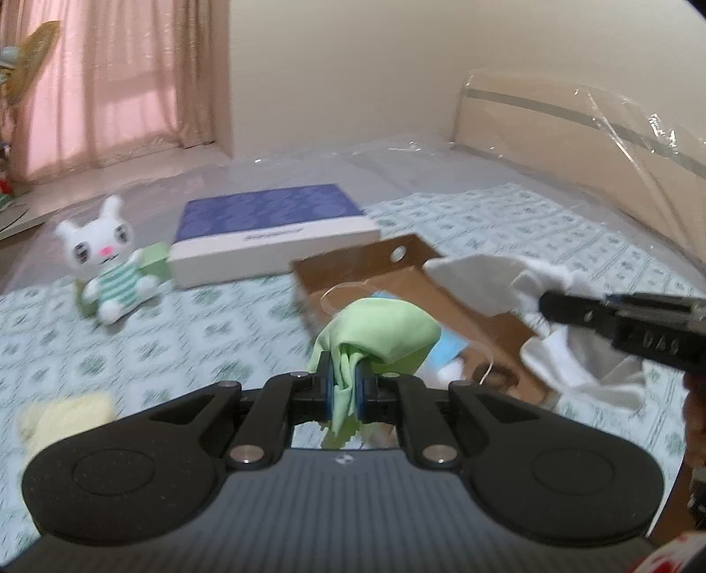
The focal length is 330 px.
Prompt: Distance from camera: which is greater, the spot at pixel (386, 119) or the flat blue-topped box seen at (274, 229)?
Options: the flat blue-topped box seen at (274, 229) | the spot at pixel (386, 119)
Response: the spot at pixel (386, 119)

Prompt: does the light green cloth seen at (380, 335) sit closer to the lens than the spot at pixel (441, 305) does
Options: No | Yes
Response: Yes

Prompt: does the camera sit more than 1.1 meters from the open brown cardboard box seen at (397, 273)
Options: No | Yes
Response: No

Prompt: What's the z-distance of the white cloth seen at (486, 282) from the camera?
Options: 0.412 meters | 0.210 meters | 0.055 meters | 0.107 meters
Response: 0.210 meters

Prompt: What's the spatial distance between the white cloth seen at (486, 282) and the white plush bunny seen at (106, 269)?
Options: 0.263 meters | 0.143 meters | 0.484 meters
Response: 0.484 meters

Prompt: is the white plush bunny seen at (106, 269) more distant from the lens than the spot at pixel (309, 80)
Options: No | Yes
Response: No

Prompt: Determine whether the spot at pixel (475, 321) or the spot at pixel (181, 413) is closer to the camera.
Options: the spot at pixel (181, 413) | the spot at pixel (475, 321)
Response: the spot at pixel (181, 413)

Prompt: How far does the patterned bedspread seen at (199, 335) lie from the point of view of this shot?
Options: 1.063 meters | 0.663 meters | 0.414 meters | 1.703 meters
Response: 0.414 meters

